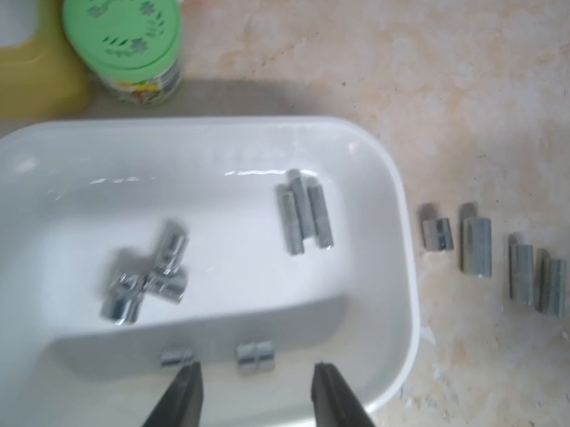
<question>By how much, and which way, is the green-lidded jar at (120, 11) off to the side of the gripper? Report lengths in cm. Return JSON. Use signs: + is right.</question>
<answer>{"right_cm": -8.8}</answer>
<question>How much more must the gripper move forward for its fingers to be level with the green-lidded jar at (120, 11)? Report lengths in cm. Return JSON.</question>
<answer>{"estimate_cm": 15.0}</answer>
